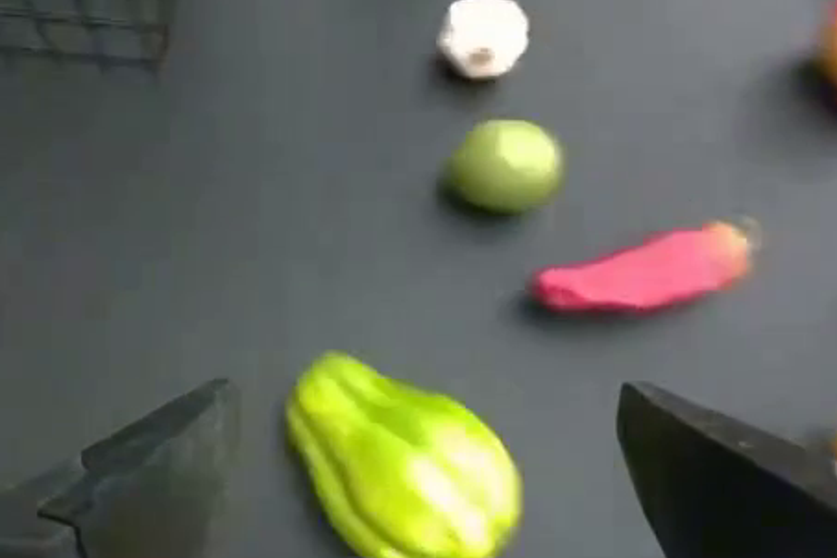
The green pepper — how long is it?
around 103 mm
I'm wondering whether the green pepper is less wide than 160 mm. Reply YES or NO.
YES
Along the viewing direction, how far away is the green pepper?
around 217 mm
